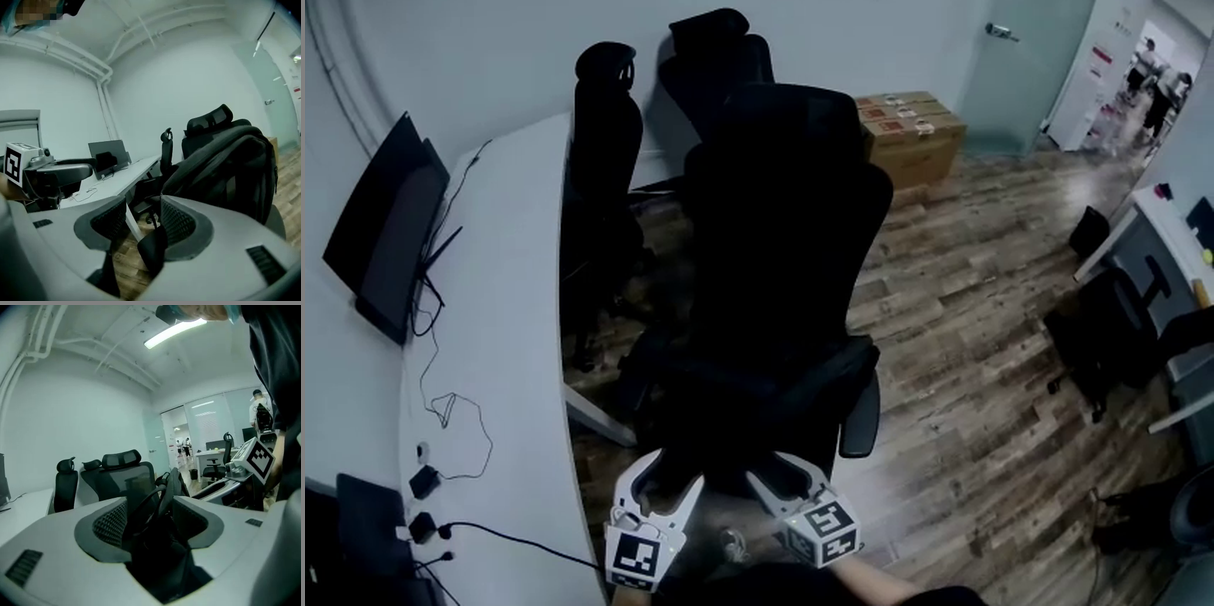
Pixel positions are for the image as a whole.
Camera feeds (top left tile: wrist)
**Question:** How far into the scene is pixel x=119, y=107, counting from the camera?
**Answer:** About 1.809 m.

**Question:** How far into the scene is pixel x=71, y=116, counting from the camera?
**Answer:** About 0.951 m.

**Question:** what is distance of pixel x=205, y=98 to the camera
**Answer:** About 1.393 m.

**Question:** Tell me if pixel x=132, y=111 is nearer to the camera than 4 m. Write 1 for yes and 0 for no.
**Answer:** 1

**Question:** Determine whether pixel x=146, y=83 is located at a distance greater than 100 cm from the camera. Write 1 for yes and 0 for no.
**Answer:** 1

